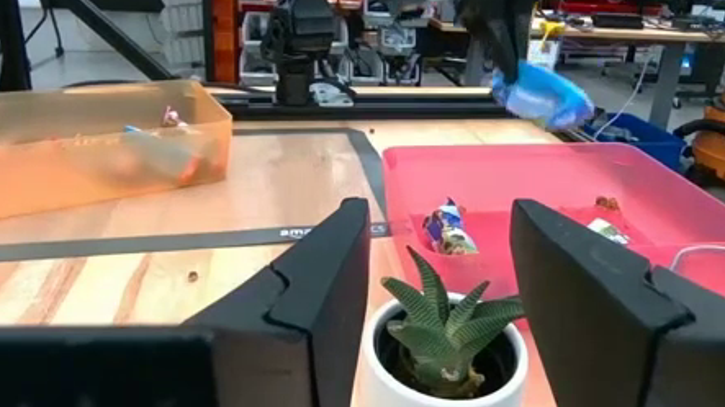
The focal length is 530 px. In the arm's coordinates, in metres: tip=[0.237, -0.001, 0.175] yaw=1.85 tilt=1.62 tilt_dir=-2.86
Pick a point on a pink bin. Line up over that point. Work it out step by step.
Pink bin: pixel (676, 218)
Going straight down, the gripper lands: below the image
Gap right in the image ≈ 0.255 m
Gap up in the image ≈ 0.331 m
Image right, in the arm's axes = (cos(yaw), sin(yaw)) = (cos(1.85), sin(1.85)) = (-0.276, 0.961)
Image up, in the arm's axes = (-sin(yaw), cos(yaw)) = (-0.961, -0.276)
Move = gap right · image right + gap up · image up = 0.255 · (-0.276, 0.961) + 0.331 · (-0.961, -0.276) = (-0.388, 0.154) m
Target = tip + move = (0.237, -0.001) + (-0.388, 0.154) = (-0.151, 0.153) m
Length of the move = √((-0.388)² + 0.154²) = 0.417 m
Lined up already (within 0.02 m)? 0.417 ≥ 0.02, so no
